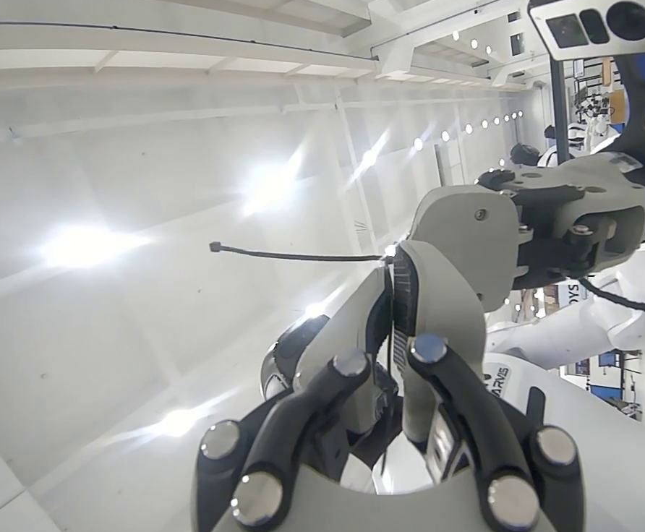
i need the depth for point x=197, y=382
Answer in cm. 421.9
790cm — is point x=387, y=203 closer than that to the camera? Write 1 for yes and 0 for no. 1
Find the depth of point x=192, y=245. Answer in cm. 396.3
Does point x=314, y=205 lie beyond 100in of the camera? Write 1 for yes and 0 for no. 1
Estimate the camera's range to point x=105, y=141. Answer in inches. 134.6
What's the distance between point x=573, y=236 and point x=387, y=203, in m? 5.519
